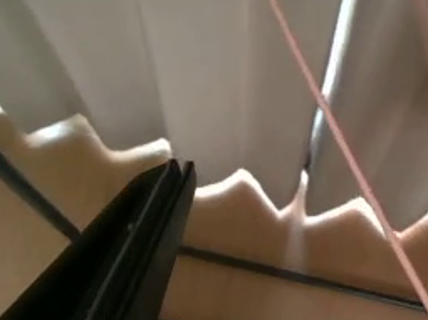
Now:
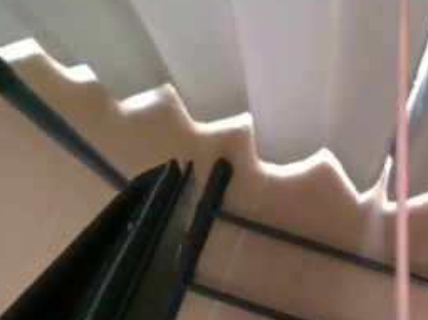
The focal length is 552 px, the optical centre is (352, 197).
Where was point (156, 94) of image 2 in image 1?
[67, 125]
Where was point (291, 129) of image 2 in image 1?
[209, 147]
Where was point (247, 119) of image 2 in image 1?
[163, 144]
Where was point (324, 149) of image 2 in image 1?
[241, 170]
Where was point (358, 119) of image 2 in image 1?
[272, 134]
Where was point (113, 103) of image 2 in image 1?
[21, 136]
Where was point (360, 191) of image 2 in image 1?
[278, 208]
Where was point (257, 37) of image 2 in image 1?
[170, 57]
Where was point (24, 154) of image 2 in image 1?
out of view
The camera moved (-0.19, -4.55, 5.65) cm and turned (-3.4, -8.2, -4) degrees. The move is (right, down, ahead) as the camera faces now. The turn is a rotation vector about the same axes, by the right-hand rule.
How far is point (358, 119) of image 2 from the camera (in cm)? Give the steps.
In image 1: (272, 134)
Lens distortion: small
With the camera's turn undone = (272, 134) rotated by (3.4, 8.2, 4) degrees = (357, 99)
Disparity in y = 99 - 119 = -20 px
Pixels from centre = 99 - 197 = -98 px
Depth = (focal length · move down - pixels from centre · move ahead) / disparity = (552 · (-4.55) - (-98) · 5.65) / (-20) = (-2511.6 - (-553.7)) / (-20) = -1957.9 / (-20) = 97.9 cm
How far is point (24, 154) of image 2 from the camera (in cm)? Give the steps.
In image 1: out of view, so can't triangulate
Depth by eye ≈ 126.2 cm
